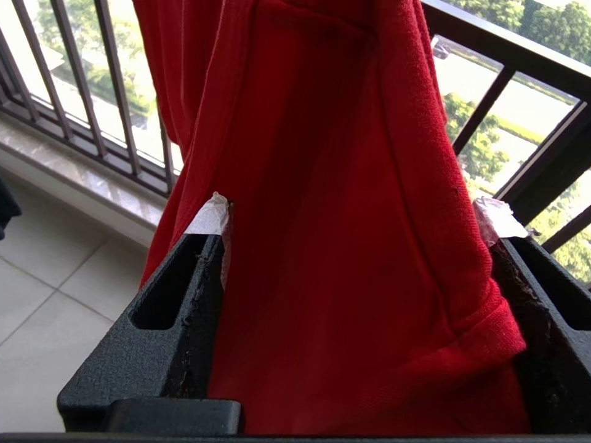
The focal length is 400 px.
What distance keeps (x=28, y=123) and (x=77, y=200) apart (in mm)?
282

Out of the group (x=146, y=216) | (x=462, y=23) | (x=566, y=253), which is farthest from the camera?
(x=146, y=216)

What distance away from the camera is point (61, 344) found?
1.214 meters

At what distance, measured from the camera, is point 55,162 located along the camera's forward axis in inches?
51.90

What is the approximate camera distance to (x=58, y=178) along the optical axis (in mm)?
1296

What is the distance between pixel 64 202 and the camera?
1438mm

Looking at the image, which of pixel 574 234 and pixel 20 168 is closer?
pixel 574 234

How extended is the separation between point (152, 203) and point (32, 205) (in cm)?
55.2

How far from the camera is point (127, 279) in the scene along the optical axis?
132.9 centimetres

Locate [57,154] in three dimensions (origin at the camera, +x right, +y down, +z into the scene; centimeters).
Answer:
(-76.9, -21.6, 133.7)

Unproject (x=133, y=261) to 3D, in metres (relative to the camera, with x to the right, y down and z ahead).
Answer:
(-0.540, 0.131, 1.364)

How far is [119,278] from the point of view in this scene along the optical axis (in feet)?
4.362

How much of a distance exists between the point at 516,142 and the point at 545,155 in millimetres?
68

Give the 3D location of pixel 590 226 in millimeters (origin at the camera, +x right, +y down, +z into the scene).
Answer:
(473, 8, 617)

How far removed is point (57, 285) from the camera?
131.4 cm

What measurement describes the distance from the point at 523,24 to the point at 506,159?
8.21 inches

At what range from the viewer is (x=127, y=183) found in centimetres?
127.9

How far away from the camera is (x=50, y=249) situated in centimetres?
138.1

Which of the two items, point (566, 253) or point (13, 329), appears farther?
point (13, 329)

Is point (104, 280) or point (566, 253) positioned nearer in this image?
point (566, 253)

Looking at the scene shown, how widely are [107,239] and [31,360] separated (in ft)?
1.367

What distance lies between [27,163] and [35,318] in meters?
0.502

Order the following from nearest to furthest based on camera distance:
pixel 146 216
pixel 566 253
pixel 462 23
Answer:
pixel 462 23 → pixel 566 253 → pixel 146 216
